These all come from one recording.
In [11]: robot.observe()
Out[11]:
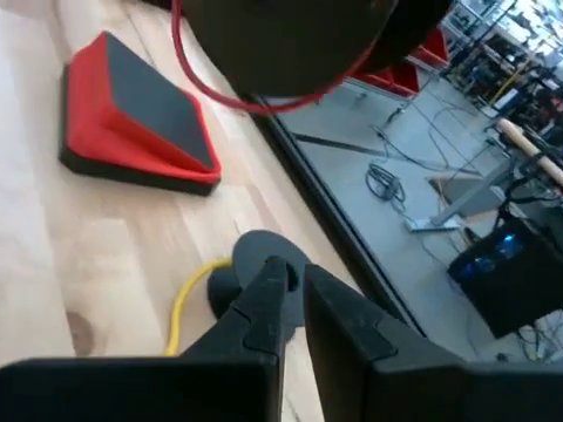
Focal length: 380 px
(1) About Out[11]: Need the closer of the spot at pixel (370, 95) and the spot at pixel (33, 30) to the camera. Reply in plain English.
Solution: It looks like the spot at pixel (33, 30) is nearer.
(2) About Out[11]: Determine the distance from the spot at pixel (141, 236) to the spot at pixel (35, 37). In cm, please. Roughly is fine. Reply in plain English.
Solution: About 21 cm.
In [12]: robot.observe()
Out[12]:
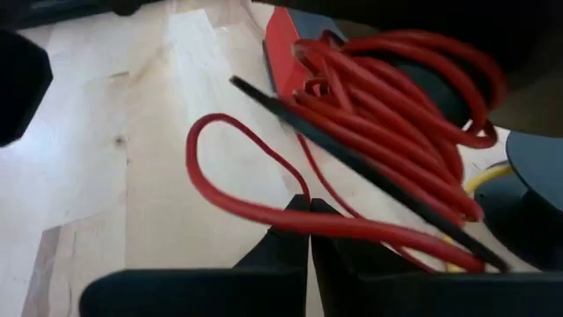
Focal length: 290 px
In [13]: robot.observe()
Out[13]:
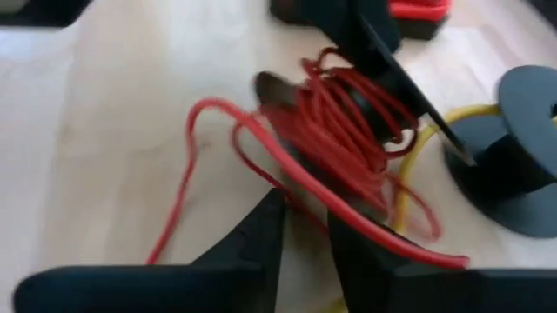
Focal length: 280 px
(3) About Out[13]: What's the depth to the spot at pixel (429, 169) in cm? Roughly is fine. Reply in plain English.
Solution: The camera is 13 cm from the spot at pixel (429, 169).
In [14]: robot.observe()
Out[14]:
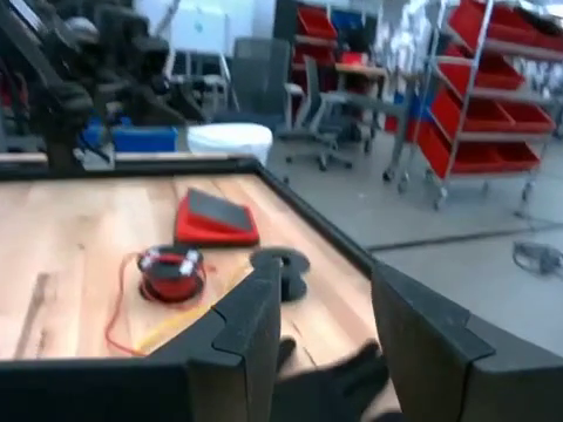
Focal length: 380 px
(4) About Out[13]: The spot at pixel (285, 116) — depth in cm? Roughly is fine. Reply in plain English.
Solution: Its depth is about 9 cm.
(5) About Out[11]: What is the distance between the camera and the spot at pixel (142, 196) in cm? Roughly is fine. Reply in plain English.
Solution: I'd estimate 25 cm.
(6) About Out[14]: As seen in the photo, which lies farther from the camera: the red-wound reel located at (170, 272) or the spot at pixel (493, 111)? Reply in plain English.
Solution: It's the spot at pixel (493, 111).
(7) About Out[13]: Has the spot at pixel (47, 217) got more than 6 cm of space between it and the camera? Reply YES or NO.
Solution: YES
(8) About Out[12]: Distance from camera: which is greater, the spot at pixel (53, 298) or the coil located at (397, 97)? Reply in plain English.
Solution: That would be the spot at pixel (53, 298).
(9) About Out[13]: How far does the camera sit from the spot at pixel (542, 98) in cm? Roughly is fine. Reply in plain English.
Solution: That's 11 cm.
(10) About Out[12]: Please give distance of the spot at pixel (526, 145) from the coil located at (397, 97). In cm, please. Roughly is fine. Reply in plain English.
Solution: About 11 cm, straight-line.
